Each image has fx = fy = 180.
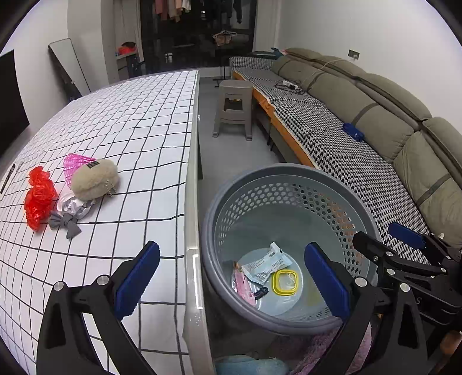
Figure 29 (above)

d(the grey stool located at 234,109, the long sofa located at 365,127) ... 44.1 in
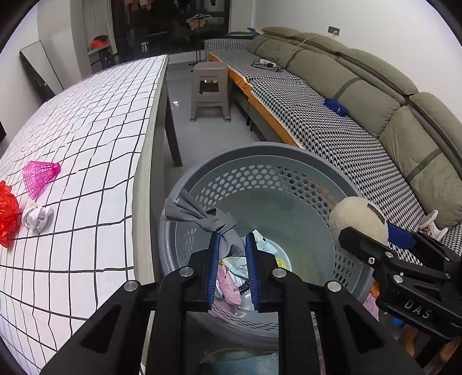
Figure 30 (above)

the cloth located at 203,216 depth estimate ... 5.1 in
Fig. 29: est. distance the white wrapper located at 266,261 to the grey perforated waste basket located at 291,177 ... 8.5 in
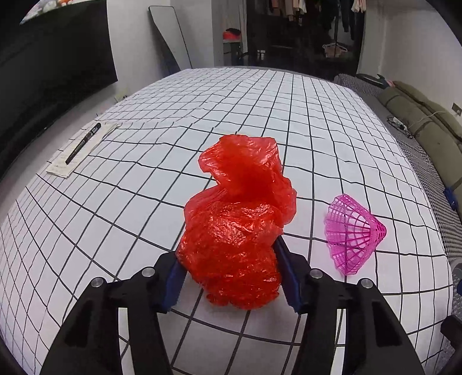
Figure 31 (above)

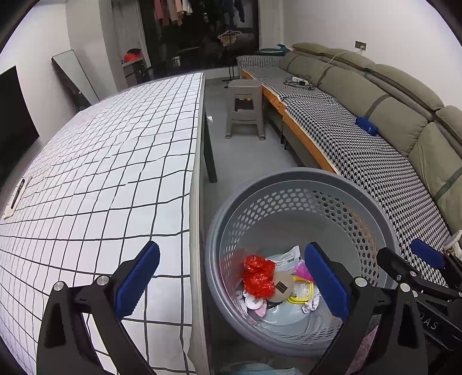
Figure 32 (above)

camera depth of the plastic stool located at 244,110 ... 58.6 in
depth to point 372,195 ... 20.8 in
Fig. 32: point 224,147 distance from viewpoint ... 61.5 in
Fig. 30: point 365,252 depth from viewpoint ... 3.7 in
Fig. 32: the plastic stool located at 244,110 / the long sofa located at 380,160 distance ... 45.8 in
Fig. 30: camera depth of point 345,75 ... 36.9 in
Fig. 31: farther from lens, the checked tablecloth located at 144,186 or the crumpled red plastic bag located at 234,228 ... the checked tablecloth
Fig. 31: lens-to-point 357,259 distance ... 5.0 in
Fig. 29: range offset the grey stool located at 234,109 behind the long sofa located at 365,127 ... 23.6 in
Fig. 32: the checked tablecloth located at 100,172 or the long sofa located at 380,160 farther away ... the long sofa
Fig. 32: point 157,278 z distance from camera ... 5.8 in
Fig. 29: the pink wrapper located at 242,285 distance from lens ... 14.4 in
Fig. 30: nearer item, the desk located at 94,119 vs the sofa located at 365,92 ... the desk
